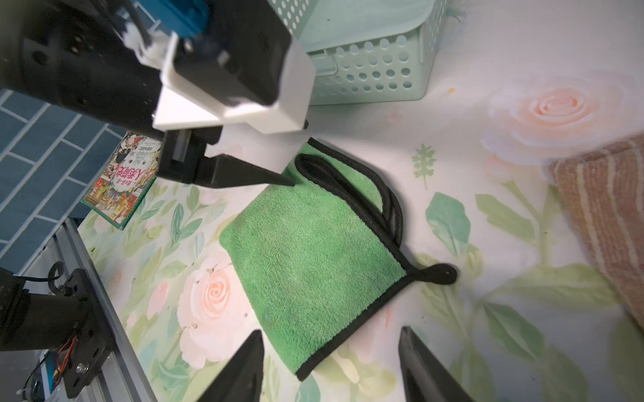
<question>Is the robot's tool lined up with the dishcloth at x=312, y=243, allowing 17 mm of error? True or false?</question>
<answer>False.</answer>
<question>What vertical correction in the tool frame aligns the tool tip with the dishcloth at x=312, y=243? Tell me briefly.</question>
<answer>You'd move 0.034 m down.</answer>
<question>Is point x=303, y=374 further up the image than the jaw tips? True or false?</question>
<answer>False.</answer>
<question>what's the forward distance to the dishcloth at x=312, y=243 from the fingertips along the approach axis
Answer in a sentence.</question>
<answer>In the pointing direction, the distance still to close between the jaws and the dishcloth at x=312, y=243 is 0.111 m.</answer>
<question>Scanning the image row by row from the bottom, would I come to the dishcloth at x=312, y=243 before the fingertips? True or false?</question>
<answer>False.</answer>
